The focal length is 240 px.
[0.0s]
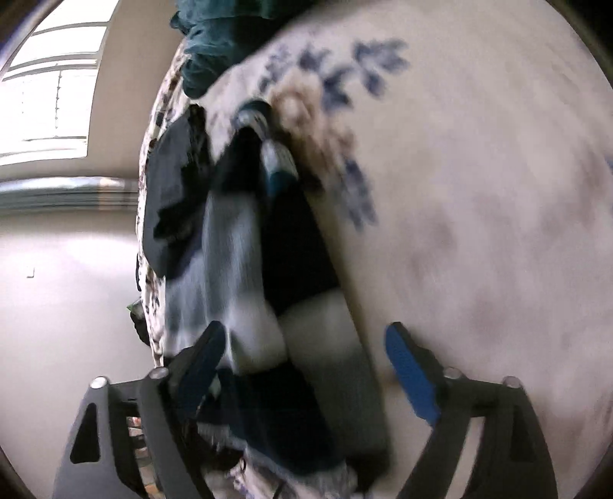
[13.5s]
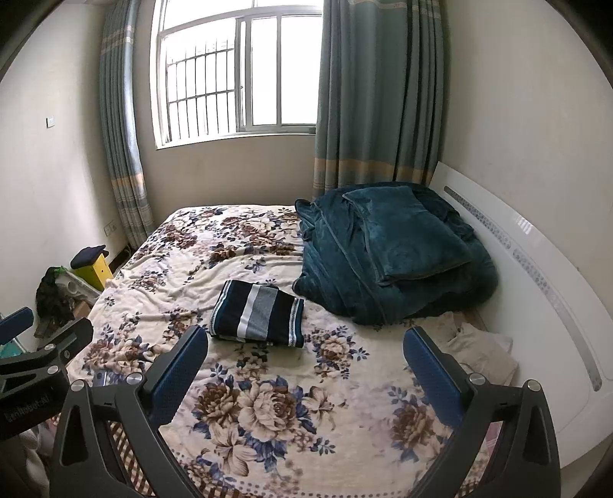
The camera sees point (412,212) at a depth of 105 centimeters.
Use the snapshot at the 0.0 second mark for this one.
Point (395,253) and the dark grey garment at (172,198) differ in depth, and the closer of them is point (395,253).
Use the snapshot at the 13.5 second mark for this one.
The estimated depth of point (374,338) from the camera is 85 centimeters.
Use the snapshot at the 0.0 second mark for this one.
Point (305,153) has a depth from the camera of 18 centimeters.
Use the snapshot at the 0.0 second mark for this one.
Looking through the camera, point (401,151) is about 12 centimeters away.
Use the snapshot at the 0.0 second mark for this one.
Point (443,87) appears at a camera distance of 10 centimeters.
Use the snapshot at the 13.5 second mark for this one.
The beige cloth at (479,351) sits 68 centimeters from the camera.
